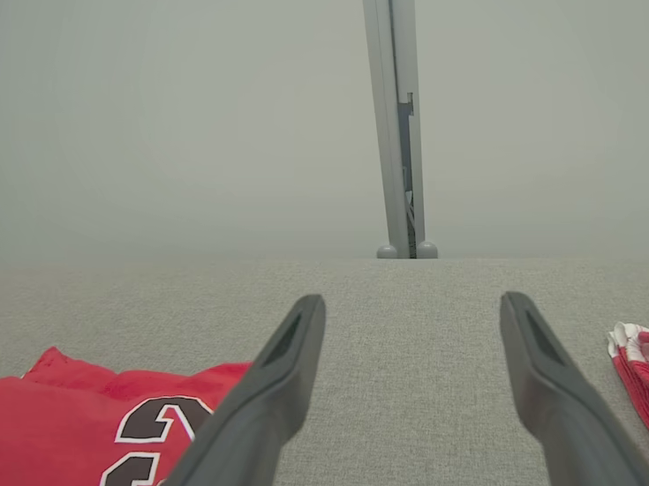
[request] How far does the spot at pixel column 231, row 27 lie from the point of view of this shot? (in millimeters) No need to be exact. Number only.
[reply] 719
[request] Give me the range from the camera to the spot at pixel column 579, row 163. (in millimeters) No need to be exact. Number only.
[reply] 651
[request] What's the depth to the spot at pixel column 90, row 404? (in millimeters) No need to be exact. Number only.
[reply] 291
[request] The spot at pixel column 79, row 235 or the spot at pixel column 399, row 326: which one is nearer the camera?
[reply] spot at pixel column 399, row 326
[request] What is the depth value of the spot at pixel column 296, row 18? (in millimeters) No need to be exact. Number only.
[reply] 686
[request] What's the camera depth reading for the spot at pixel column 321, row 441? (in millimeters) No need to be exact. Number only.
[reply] 281
